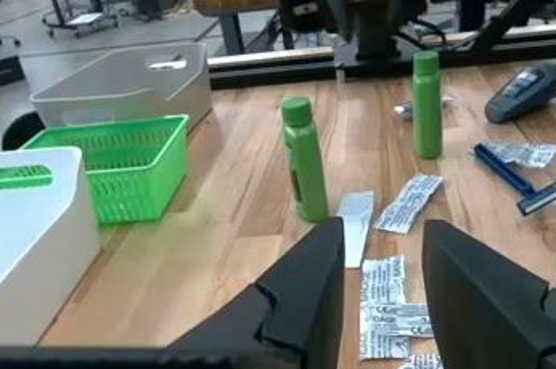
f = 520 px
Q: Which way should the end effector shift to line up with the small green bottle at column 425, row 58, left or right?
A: Right
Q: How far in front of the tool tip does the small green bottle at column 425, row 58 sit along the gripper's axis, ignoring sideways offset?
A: About 36.3 cm
